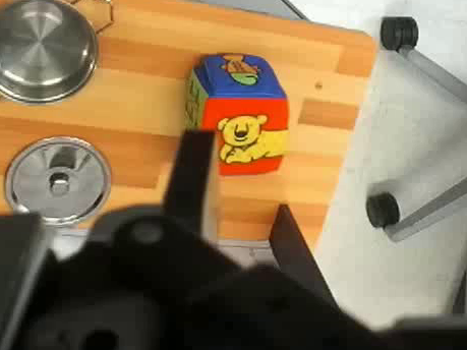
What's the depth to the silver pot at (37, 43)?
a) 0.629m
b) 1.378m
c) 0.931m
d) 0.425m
a) 0.629m
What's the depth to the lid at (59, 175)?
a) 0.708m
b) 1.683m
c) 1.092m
a) 0.708m
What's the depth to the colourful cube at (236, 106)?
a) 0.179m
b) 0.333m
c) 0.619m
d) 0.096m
c) 0.619m
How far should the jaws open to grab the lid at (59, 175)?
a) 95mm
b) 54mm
a) 95mm
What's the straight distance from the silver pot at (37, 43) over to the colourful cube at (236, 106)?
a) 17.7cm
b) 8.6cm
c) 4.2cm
a) 17.7cm
